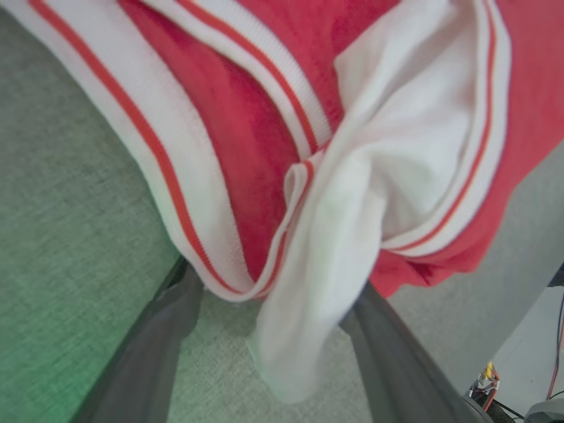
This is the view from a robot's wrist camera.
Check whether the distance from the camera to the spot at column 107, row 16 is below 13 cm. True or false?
True

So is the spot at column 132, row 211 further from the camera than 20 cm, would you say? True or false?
False

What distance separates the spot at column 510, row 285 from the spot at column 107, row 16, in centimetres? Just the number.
28.0

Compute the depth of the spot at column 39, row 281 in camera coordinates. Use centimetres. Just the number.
8.3

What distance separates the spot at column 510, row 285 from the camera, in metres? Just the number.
0.217

